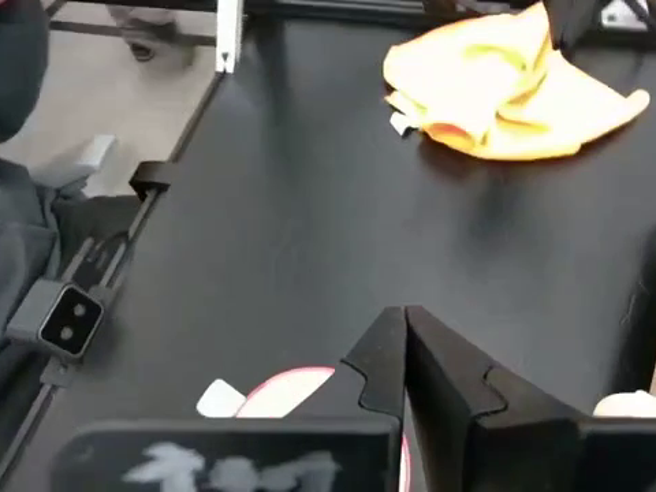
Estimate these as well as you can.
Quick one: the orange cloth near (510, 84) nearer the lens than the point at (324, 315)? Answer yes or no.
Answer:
No.
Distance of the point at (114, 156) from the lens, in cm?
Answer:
84.6cm.
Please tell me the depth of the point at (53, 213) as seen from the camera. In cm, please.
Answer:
71.1cm.
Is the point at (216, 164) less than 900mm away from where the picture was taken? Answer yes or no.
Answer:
Yes.
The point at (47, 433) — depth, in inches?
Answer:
12.3in.
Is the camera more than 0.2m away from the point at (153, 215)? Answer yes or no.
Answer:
Yes.
